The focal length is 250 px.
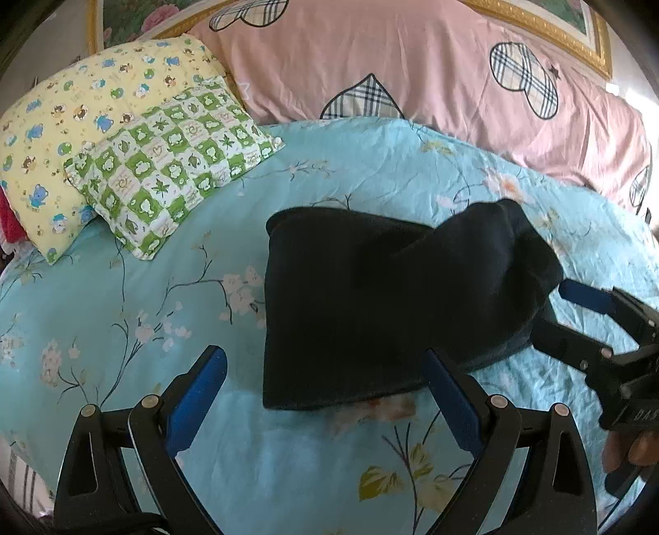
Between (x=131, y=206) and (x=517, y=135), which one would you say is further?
(x=517, y=135)

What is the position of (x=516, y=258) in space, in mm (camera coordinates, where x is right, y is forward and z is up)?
(159, 165, 15)

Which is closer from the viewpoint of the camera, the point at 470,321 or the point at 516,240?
the point at 470,321

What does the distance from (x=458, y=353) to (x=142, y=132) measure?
48.6cm

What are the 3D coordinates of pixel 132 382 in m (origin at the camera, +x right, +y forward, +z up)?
(-0.172, 0.165, -0.096)

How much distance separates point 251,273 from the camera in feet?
0.83

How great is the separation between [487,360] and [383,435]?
99 mm

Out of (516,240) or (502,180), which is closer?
(516,240)

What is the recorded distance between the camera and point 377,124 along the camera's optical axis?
42.1 centimetres

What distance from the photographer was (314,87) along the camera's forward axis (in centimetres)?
41.2

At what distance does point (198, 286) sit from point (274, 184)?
0.21m

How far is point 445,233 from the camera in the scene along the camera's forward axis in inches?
6.88

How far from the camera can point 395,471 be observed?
4.96 inches

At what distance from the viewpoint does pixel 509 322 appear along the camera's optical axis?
141mm

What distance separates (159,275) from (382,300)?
25.2cm

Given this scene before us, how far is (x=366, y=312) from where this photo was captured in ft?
0.50

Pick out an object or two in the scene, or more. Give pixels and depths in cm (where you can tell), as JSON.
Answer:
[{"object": "blue floral bed sheet", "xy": [164, 288], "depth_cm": 24.2}, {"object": "black pants", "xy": [371, 305], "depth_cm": 15.5}, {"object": "green checked pillow", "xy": [173, 160], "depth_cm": 30.9}, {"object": "yellow cartoon pillow", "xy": [61, 123]}]

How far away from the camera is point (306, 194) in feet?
1.13
